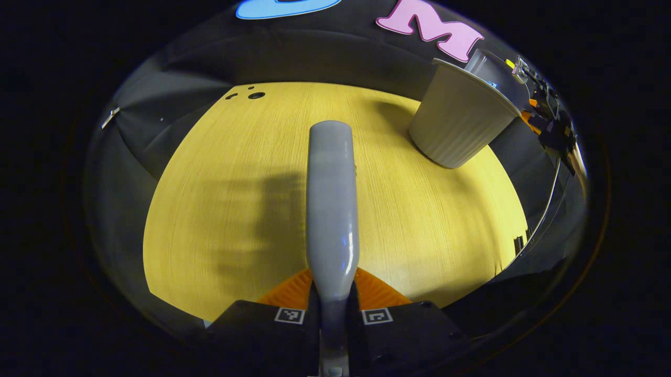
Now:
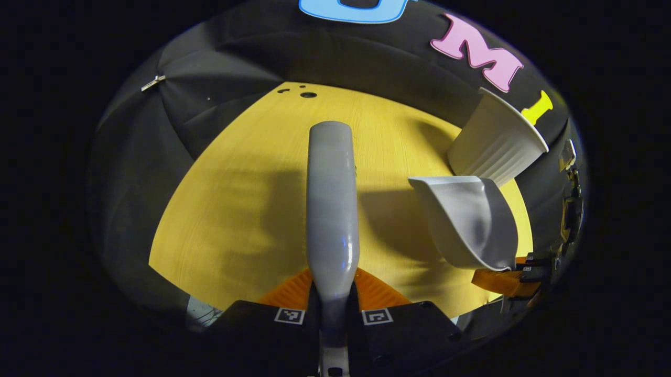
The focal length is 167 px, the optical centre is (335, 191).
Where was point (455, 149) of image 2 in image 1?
[416, 124]
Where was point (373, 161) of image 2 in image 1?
hidden
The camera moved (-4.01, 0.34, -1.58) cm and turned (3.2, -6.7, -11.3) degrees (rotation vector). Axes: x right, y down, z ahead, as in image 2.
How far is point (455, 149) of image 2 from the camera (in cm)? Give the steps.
In image 1: (416, 124)
Lens distortion: too large to triangulate
Depth by eye ≈ 34.1 cm
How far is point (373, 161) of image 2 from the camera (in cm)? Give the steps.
In image 1: hidden, so can't triangulate
Depth by eye ≈ 32.1 cm
